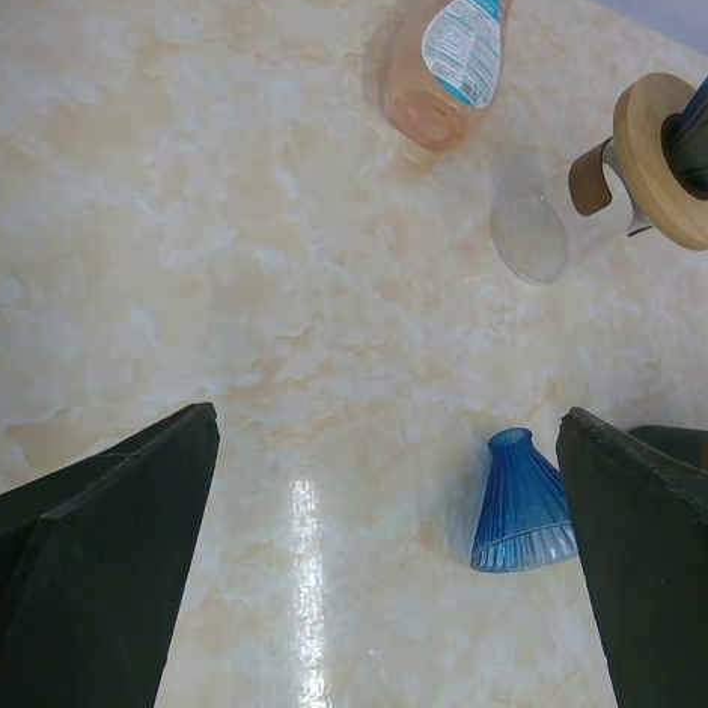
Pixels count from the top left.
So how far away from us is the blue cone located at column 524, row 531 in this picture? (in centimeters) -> ~35.5 centimeters.
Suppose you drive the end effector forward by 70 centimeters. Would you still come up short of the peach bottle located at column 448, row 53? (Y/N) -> N.
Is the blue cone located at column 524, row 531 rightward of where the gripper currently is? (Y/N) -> Y.
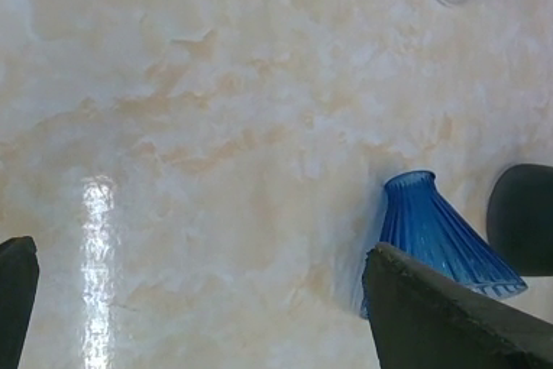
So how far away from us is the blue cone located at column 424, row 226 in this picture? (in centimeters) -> ~34.2 centimeters.
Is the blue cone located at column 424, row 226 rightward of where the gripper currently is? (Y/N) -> Y.
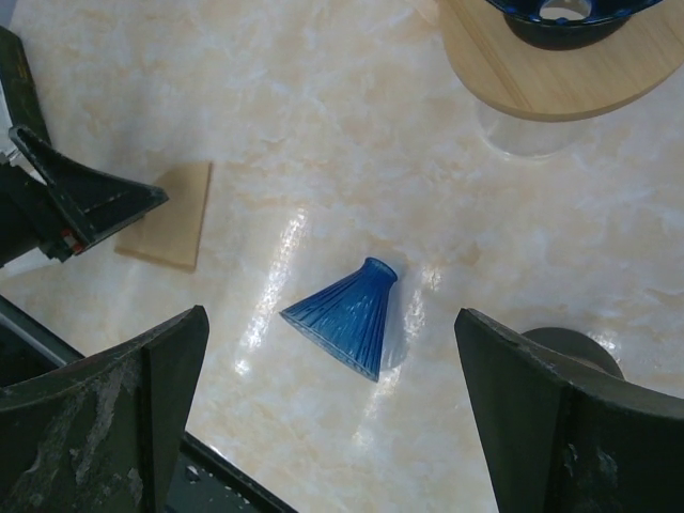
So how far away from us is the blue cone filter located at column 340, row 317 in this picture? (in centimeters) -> ~33.0 centimeters.
